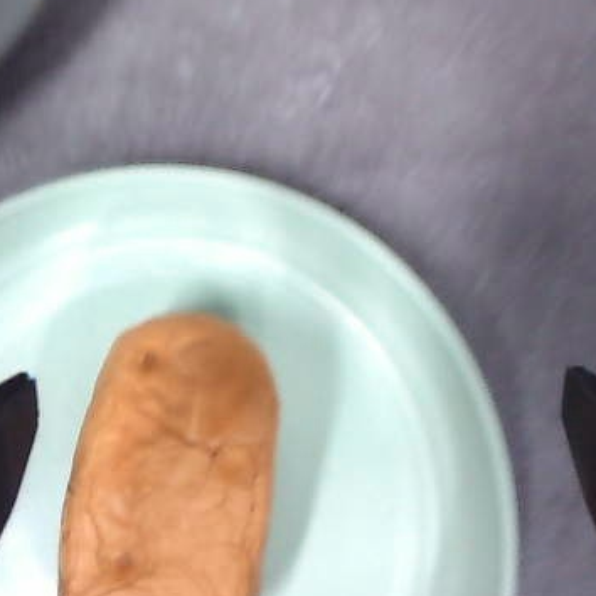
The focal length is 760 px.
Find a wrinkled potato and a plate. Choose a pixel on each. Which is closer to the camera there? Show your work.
Wrinkled potato: at (169, 497), depth: about 17.8 cm
Plate: at (393, 517), depth: about 22.6 cm
Compare the depths: 17.8 < 22.6
Answer: wrinkled potato
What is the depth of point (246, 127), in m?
0.266
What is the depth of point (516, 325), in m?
0.248
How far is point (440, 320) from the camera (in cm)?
22.1
